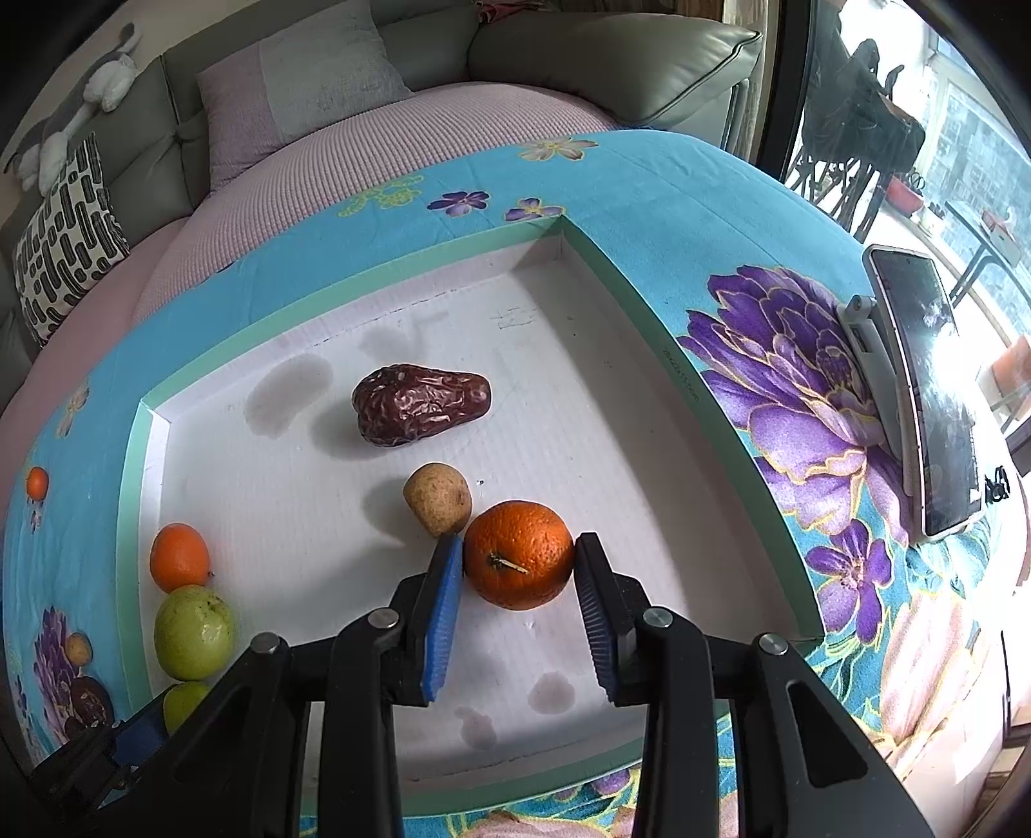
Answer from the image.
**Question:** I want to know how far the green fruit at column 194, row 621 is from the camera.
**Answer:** about 10.7 cm

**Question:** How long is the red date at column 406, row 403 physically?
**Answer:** about 5.4 cm

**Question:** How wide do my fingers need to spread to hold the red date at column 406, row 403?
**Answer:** about 2.9 cm

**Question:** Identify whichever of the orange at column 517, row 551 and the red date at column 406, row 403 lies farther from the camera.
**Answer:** the red date

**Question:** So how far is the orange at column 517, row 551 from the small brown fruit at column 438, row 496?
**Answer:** about 3.7 cm

